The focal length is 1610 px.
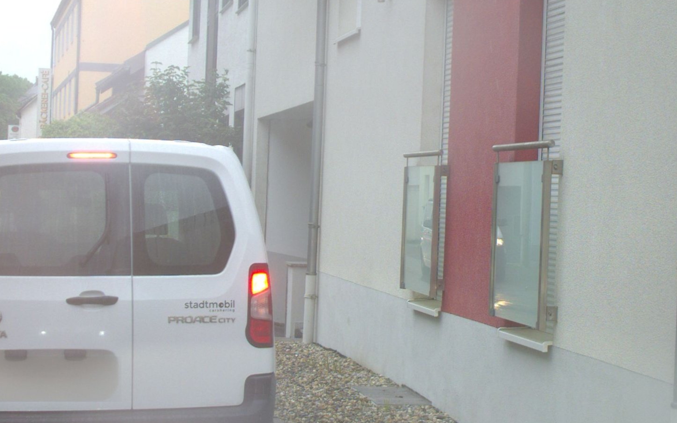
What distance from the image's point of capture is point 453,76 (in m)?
12.3

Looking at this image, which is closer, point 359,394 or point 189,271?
point 189,271

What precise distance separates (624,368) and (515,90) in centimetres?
253

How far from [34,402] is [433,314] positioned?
490 centimetres

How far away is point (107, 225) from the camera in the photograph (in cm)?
764

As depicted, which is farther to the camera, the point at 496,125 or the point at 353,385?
the point at 353,385

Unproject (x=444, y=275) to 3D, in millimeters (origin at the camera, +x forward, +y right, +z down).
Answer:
(11309, 747, 452)

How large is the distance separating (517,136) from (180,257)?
122 inches

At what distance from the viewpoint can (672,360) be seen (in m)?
7.38

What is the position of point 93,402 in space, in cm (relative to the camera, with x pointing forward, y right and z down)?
(756, -116, 89)

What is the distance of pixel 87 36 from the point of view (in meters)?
62.6

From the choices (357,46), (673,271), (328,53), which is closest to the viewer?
(673,271)

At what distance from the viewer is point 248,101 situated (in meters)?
25.4

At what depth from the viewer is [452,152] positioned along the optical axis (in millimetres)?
12373

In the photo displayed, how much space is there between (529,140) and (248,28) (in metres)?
16.2

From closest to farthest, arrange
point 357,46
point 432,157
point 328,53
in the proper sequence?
point 432,157 < point 357,46 < point 328,53

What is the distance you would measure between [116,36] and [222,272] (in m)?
49.8

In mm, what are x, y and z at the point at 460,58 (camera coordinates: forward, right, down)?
(12273, 929, -1157)

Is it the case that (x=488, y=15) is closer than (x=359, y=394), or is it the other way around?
(x=488, y=15)

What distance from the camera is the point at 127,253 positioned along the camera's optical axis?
25.0 feet

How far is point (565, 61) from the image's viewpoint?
967 cm

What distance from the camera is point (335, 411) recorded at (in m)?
11.5

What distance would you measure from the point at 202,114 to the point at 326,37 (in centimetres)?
574
